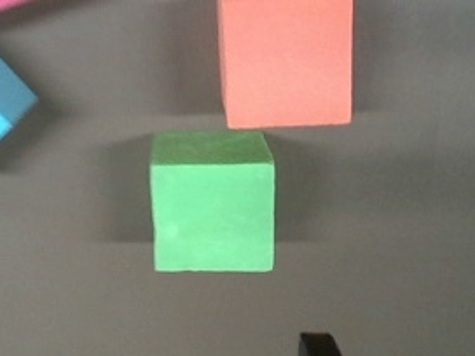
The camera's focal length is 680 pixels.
### If you sort the orange block at pixel [283, 32] and the green block at pixel [210, 177] by negative x ascending, which is at index 0, the orange block at pixel [283, 32] or the green block at pixel [210, 177]?
the orange block

### If the green block at pixel [210, 177] were moved slightly rightward in the frame, would it get farther from the orange block at pixel [283, 32] in the image?
no

